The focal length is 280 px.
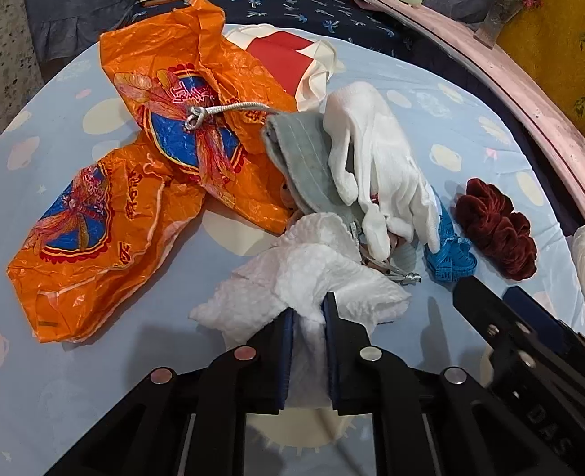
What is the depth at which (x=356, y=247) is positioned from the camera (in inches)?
4.64

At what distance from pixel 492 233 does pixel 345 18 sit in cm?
63.7

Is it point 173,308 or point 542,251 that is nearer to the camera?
point 173,308

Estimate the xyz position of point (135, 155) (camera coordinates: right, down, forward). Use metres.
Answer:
(-0.084, -0.042, 0.125)

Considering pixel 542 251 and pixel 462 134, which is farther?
pixel 462 134

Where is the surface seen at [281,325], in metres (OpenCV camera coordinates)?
(-0.004, 0.030, 0.092)

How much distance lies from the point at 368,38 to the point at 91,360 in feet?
2.48

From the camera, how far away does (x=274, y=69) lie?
16.8 cm

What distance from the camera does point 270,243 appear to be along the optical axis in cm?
14.6

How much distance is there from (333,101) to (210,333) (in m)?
0.13

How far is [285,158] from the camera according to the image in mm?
123

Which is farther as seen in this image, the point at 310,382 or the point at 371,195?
the point at 371,195

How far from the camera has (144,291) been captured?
12.1 cm

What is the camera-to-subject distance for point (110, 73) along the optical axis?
97 millimetres

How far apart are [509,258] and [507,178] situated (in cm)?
14.3

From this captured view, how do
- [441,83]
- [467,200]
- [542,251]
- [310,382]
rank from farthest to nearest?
[441,83] → [542,251] → [467,200] → [310,382]

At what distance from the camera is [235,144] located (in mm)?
148

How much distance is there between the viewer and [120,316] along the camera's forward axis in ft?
0.37

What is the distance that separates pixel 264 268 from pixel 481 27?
1.25 metres

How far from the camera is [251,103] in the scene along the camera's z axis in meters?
0.13

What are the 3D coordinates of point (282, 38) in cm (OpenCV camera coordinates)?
(-1.2, -17.7, 20.0)

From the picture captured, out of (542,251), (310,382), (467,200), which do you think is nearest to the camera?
(310,382)
